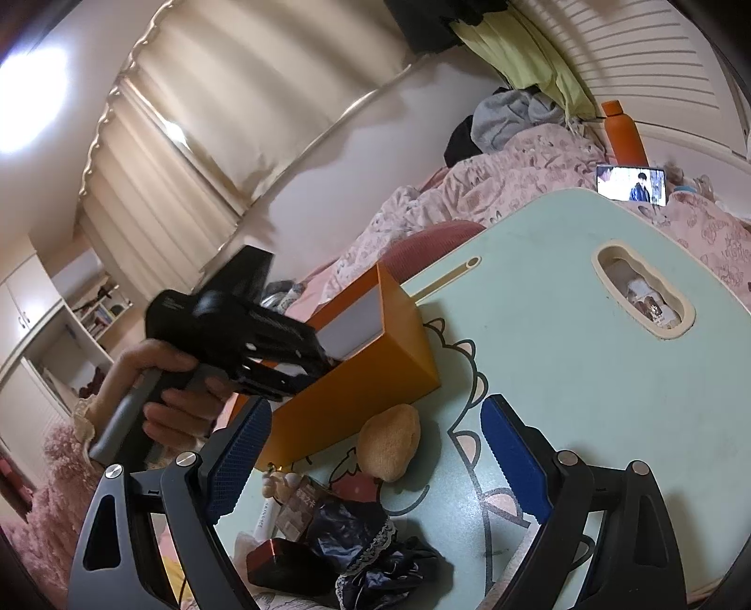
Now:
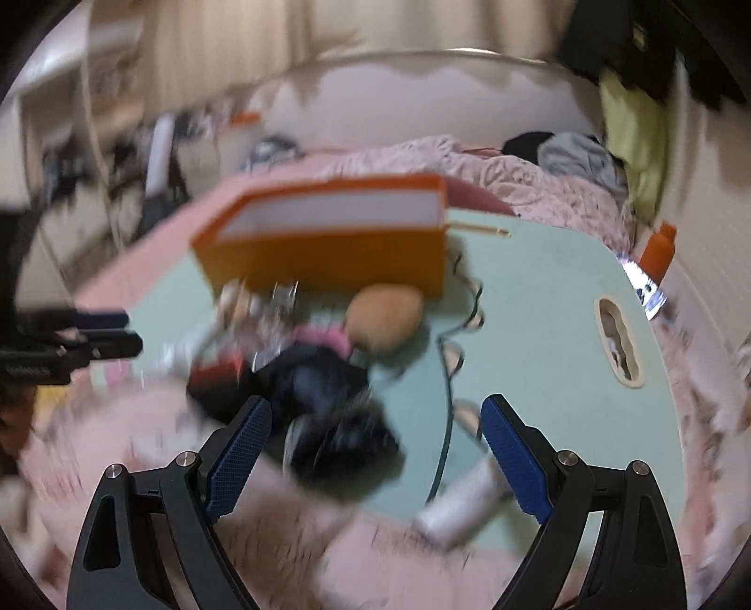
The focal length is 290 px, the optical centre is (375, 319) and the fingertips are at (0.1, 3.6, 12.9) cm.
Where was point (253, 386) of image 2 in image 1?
[303, 557]
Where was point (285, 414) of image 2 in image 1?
[332, 571]
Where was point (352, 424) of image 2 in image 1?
[383, 558]
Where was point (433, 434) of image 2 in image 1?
[472, 534]
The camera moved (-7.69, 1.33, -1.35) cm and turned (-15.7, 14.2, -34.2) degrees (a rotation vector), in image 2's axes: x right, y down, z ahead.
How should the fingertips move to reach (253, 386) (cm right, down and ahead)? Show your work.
Same point in image 1: (303, 557)
Lens distortion: too large to triangulate
Depth by eye ≈ 13.1 cm
Right of the camera ≈ -6.0 cm
Down from the camera ≈ 3.3 cm
From the fingertips = (right, down, depth) - fingertips = (-6.0, 3.3, 13.1) - (0.1, 3.6, 12.9) = (-6.1, -0.3, 0.2) cm
Between the fingers? no
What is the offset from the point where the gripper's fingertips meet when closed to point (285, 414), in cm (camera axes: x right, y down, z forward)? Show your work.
Same point in image 1: (332, 571)
Lens distortion: too large to triangulate
Depth by eye ≈ 14.3 cm
Right of the camera ≈ -4.8 cm
Down from the camera ≈ 5.1 cm
From the fingertips = (right, down, depth) - fingertips = (-4.8, 5.1, 14.3) - (0.1, 3.6, 12.9) = (-4.9, 1.5, 1.4) cm
Between the fingers? maybe
